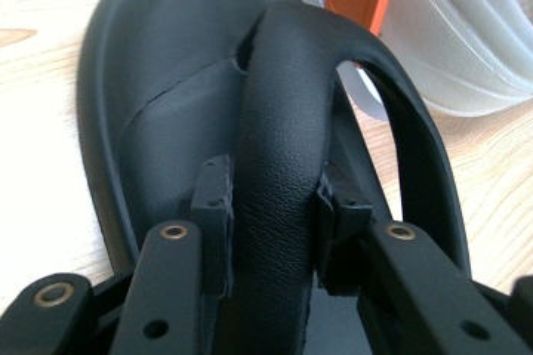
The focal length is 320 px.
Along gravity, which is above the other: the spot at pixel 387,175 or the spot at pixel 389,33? the spot at pixel 389,33
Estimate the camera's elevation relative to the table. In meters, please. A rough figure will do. about 0.13 metres
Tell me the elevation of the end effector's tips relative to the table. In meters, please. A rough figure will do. about 0.03 metres
